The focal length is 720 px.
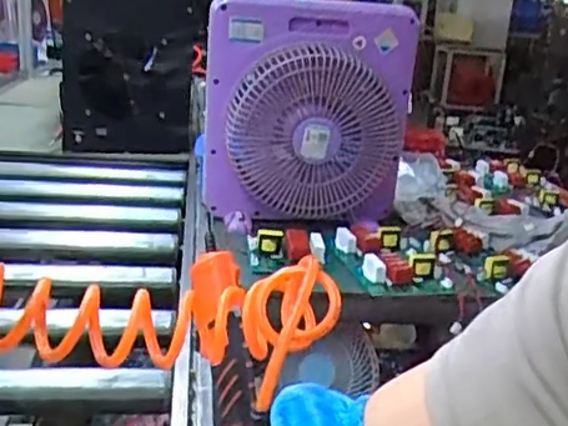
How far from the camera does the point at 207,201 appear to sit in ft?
3.837

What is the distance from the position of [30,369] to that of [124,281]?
27.2cm

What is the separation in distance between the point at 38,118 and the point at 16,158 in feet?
1.255

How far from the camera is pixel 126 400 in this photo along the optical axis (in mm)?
775

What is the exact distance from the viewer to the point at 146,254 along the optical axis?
3.901 feet

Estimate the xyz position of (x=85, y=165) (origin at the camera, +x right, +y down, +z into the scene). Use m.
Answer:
(-0.408, -0.098, 1.505)

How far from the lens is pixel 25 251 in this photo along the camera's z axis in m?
1.121

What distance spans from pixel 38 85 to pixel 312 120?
4.505ft

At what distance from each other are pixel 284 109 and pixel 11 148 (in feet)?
2.527

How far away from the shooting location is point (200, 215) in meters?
1.231

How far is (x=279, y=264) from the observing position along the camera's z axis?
978 millimetres

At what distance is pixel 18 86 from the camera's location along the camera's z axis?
2.085m

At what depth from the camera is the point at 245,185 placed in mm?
1081

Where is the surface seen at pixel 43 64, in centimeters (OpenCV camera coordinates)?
(-82.0, -50.6, 249.8)

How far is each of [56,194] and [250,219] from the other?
1.450ft

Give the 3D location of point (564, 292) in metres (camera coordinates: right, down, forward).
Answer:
(0.105, 0.030, 0.267)

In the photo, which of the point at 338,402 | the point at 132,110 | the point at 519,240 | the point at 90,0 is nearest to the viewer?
the point at 338,402

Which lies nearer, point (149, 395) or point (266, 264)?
point (149, 395)

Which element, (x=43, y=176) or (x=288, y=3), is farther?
(x=43, y=176)

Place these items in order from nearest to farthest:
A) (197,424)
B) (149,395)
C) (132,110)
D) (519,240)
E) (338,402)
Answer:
(338,402)
(197,424)
(149,395)
(519,240)
(132,110)

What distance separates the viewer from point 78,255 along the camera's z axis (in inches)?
45.17

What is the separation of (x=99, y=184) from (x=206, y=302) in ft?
2.563

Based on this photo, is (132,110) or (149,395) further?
(132,110)
